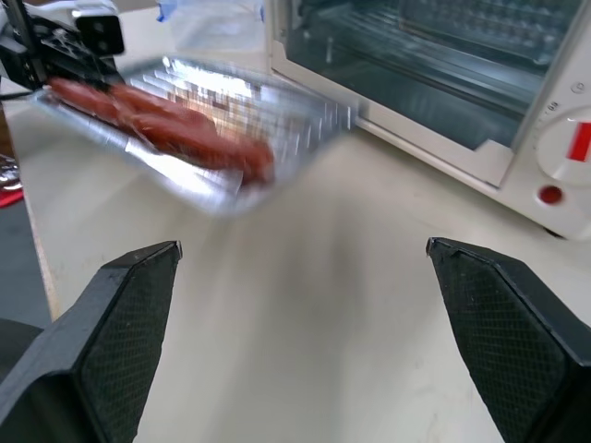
What is the distance between the camera and point (x=512, y=182)? Answer: 9.8 inches
What is the distance between the camera and point (x=478, y=365)? Answer: 3.1 inches
What is the distance between the camera and point (x=114, y=294)? Answer: 2.6 inches
What is the distance between the camera and point (x=457, y=207)? Answer: 10.7 inches
What is the distance between the camera and point (x=309, y=430)? Answer: 6.5 inches
